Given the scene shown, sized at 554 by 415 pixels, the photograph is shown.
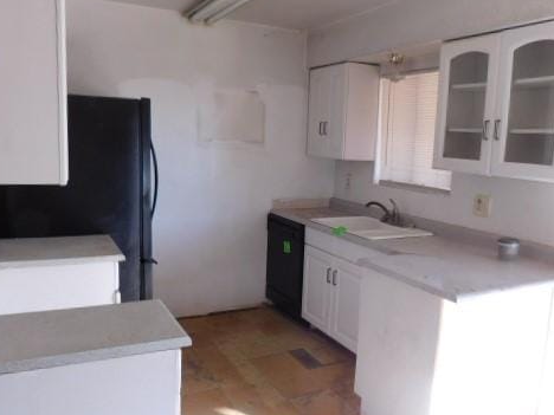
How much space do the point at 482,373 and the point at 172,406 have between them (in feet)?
5.00

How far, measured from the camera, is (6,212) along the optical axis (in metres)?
2.56

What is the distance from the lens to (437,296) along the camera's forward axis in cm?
197

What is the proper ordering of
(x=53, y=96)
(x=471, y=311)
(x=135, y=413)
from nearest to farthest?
(x=53, y=96)
(x=135, y=413)
(x=471, y=311)

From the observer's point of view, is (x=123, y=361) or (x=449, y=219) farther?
(x=449, y=219)

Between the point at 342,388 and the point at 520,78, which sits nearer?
the point at 520,78

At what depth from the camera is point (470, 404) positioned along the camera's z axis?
2.21 metres

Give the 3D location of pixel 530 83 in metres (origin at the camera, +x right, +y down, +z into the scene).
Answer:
(1.16, -0.57, 2.24)

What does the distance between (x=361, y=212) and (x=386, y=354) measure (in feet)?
5.46

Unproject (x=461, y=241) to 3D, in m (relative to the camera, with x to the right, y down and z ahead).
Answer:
(1.08, 0.20, 2.89)

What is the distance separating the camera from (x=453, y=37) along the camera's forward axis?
103 inches

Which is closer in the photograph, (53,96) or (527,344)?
(53,96)

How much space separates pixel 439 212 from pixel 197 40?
2100 mm

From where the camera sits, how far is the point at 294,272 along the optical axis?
3.70 m

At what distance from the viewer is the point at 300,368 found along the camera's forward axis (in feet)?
10.0

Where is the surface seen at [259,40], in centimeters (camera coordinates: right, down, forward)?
(-13, -127, 389)

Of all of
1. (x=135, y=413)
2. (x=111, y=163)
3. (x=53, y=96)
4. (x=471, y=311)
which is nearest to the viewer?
(x=53, y=96)

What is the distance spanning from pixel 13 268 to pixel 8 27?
1377 mm

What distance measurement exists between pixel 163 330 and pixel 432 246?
6.03 ft

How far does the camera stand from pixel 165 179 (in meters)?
3.70

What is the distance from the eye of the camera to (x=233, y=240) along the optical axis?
399 centimetres

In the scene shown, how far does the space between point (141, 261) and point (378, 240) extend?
4.44 feet

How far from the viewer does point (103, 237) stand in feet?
8.76
